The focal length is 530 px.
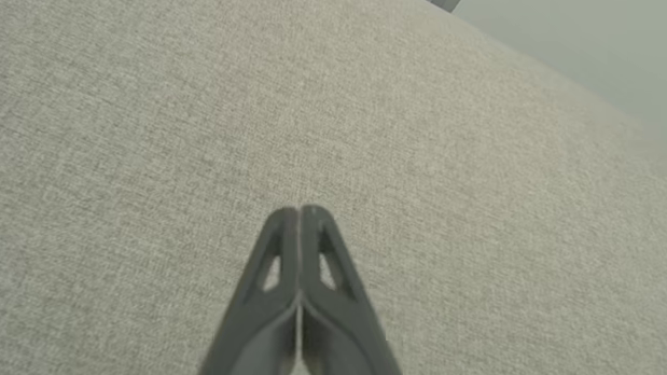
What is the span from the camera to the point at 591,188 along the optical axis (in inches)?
12.63

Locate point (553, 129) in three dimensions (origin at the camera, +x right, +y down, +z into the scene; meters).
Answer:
(0.141, -0.038, 0.351)

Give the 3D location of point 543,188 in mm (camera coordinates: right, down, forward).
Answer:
(113, 0, 293)

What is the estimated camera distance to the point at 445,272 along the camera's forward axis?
217 millimetres

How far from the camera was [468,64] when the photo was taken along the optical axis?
364 millimetres

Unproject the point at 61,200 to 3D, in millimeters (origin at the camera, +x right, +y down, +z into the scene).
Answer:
(-85, 4, 157)

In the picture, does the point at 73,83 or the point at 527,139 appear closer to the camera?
the point at 73,83

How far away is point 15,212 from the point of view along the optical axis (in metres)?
0.148

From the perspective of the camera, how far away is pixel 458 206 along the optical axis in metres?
0.248

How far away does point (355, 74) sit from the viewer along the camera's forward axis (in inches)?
10.98

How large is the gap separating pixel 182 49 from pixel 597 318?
0.220m

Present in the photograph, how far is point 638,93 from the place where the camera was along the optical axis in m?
0.853

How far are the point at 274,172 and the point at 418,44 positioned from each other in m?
0.181

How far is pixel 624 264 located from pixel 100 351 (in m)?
0.258

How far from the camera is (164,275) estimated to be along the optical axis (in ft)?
0.524

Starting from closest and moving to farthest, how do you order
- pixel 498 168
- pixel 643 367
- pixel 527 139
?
1. pixel 643 367
2. pixel 498 168
3. pixel 527 139

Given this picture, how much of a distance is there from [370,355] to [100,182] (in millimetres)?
129

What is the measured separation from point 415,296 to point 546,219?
0.109 m

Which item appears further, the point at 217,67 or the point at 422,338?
the point at 217,67

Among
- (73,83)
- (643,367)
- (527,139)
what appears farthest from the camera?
(527,139)

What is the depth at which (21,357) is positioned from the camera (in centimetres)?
12.9

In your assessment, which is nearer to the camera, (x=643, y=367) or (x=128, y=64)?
(x=128, y=64)

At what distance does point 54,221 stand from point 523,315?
0.183 metres
